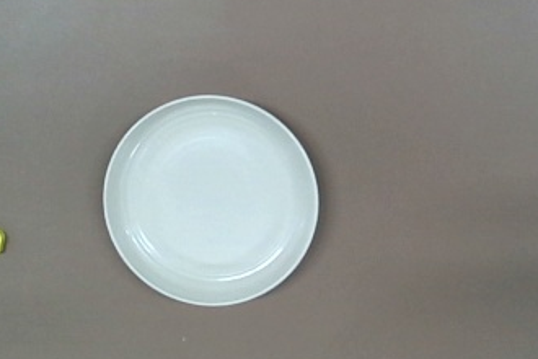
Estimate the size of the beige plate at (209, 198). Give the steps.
Actual size: about 20.0 cm
Opposite edges: (103, 200), (318, 200)
Size in the image = 318 - 103 = 215 px
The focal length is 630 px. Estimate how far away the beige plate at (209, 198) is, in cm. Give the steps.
Depth = focal length * actual size / size in the image = 630 * 20.0 / 215 = 58.6 cm
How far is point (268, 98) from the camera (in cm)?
59.0
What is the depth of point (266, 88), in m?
0.589
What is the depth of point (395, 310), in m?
0.622
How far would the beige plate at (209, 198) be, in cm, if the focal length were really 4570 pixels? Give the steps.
Depth = focal length * actual size / size in the image = 4570 * 20.0 / 215 = 425.1 cm
